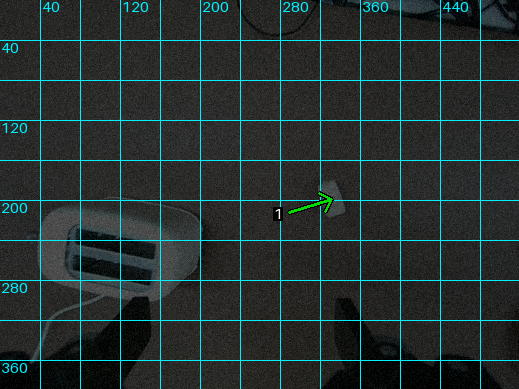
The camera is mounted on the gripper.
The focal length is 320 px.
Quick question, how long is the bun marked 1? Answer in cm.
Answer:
6.9 cm
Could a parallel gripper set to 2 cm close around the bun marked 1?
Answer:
Nope
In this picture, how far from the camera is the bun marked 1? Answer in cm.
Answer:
56.2 cm
